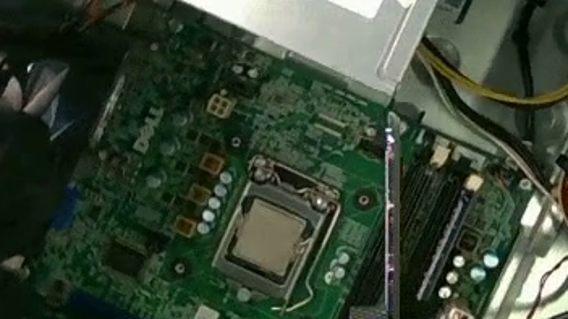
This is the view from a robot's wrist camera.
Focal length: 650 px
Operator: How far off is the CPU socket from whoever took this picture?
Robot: about 337 mm
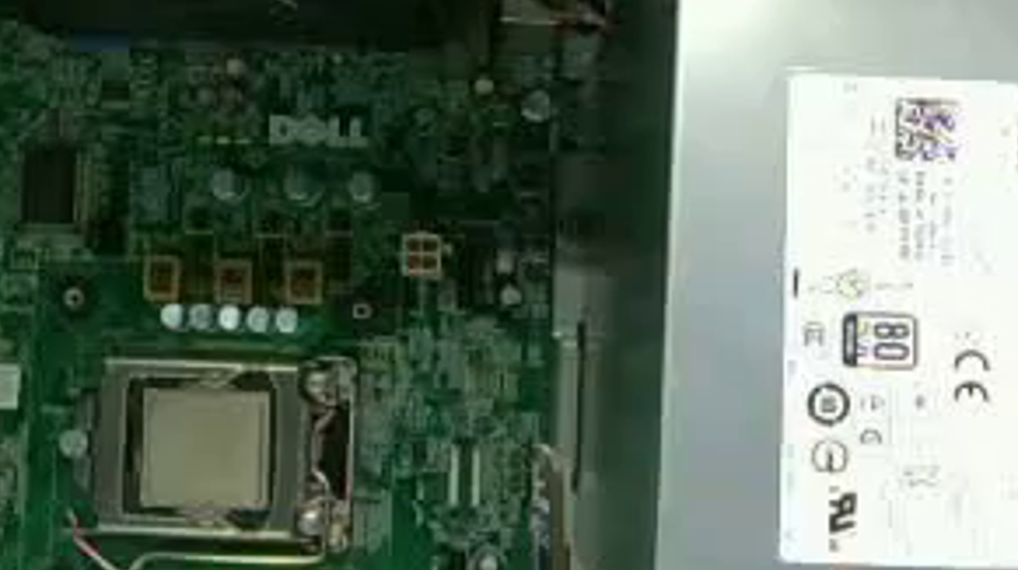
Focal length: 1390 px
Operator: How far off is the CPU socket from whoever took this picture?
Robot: about 354 mm
